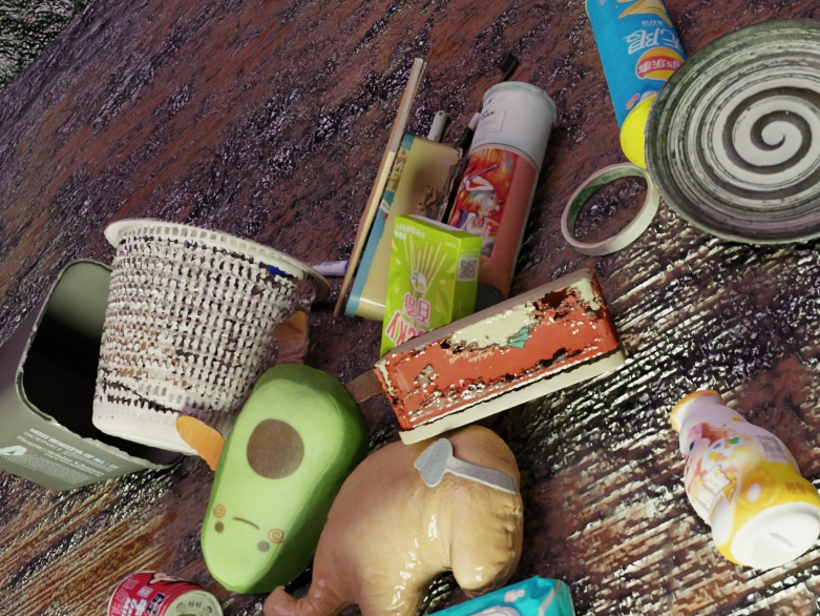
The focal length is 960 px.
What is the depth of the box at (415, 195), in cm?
86.9
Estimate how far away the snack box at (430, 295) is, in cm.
78.0
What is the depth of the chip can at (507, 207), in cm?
85.2
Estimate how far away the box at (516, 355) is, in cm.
68.9
